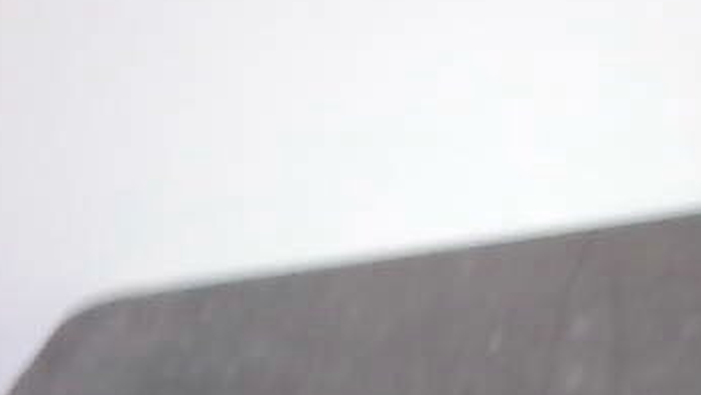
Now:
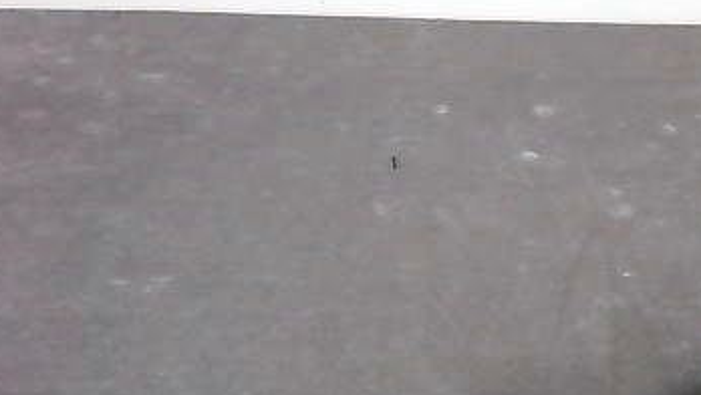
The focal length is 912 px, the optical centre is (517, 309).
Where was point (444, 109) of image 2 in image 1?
[495, 343]
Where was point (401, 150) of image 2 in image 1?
[467, 391]
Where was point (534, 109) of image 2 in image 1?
[572, 329]
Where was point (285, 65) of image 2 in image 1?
[361, 315]
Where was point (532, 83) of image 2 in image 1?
[568, 300]
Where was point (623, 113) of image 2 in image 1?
[647, 322]
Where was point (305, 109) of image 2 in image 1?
[384, 361]
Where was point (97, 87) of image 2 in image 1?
[216, 366]
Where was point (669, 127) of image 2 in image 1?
[688, 331]
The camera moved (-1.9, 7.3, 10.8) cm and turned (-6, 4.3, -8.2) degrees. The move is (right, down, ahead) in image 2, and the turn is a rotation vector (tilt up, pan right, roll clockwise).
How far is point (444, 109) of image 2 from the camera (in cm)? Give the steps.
Same point in image 1: (495, 343)
Lens distortion: small
Corrected for the turn = (495, 343) rotated by (6, -4.3, 8.2) degrees = (429, 239)
Shift in y = 239 - 109 = 130 px
Pixels from centre = 239 - 309 = -70 px
Depth = (focal length * move down - pixels from centre * move ahead) / shift = (912 * 7.3 - (-70) * 10.8) / 130 = (6657.6 - (-756)) / 130 = 7413.6 / 130 = 57.0 cm
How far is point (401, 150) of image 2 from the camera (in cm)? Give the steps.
Same point in image 1: (467, 391)
Lens distortion: small
Corrected for the turn = (467, 391) rotated by (6, -4.3, 8.2) degrees = (394, 283)
Shift in y = 283 - 150 = 133 px
Pixels from centre = 283 - 309 = -26 px
Depth = (focal length * move down - pixels from centre * move ahead) / shift = (912 * 7.3 - (-26) * 10.8) / 133 = (6657.6 - (-280.8)) / 133 = 6938.4 / 133 = 52.2 cm
